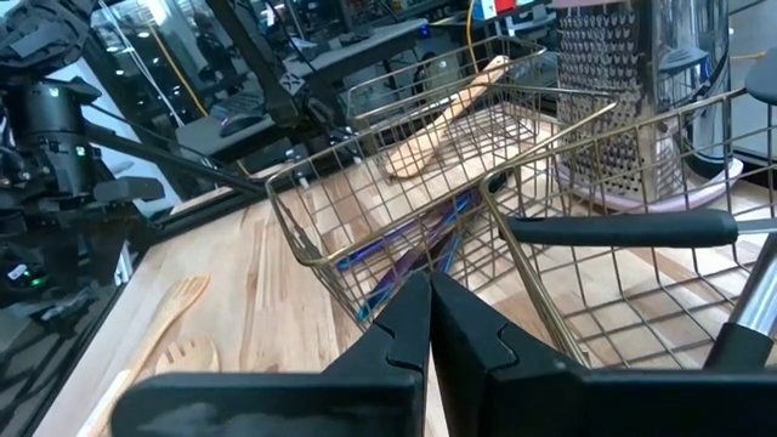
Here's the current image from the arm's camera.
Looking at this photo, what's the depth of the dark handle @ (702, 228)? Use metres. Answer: 0.196 metres.
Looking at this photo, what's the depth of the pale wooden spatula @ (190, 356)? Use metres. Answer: 0.398 metres.
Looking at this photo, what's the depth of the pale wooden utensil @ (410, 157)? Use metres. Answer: 0.651 metres.
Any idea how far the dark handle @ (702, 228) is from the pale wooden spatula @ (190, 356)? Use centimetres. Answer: approx 43.9 centimetres
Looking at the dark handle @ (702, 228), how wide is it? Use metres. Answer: About 0.017 metres across.
